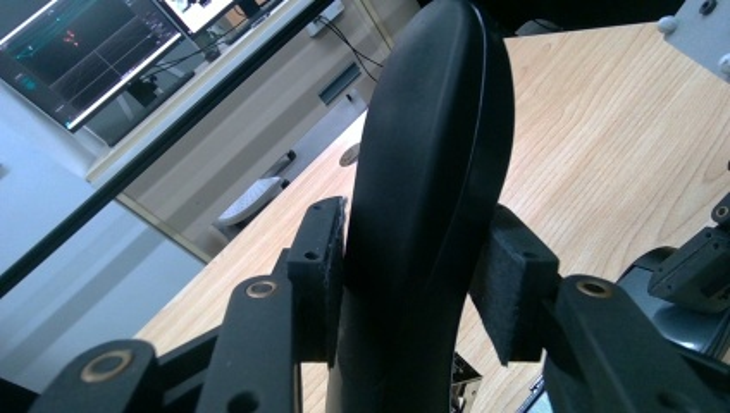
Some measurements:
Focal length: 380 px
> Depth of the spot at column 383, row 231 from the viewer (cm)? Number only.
8.3
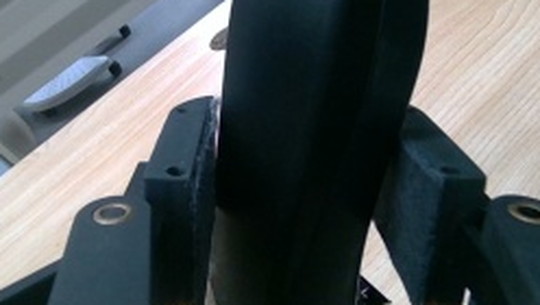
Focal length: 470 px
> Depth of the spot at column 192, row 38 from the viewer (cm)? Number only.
57.1
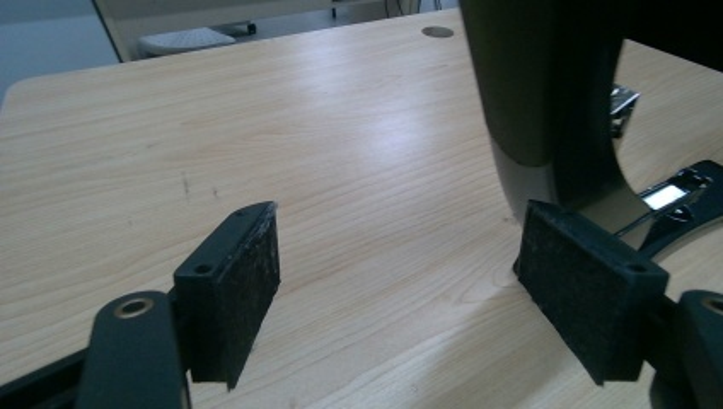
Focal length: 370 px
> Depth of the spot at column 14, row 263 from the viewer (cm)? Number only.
24.7
